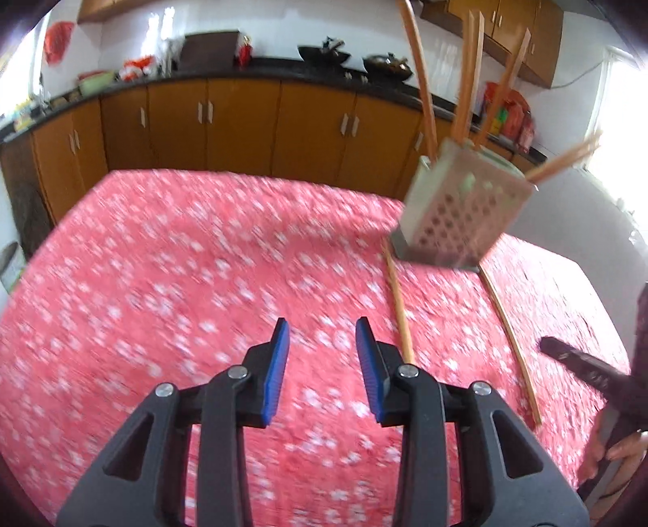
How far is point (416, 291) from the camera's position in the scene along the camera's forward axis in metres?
0.24

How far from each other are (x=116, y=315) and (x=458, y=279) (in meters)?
0.36

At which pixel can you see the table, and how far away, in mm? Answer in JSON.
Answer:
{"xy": [170, 260], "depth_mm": 205}

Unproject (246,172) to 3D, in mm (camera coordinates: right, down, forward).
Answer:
(-439, -522, 1300)

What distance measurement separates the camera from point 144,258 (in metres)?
0.20

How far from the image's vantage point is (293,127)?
1.14m

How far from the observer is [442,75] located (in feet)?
4.38

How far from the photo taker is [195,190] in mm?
292

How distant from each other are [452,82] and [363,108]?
1.06m

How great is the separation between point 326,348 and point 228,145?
1.32 m

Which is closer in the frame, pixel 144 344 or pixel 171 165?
pixel 144 344

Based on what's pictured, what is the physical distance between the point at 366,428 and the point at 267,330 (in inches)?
3.99

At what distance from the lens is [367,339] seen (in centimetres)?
9.7

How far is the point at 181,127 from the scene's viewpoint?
103.7 cm

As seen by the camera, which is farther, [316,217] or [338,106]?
[338,106]

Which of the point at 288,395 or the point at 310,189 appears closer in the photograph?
the point at 288,395

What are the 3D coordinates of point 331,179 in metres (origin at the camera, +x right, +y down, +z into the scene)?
(0.047, -0.493, 1.387)

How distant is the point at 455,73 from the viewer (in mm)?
1306
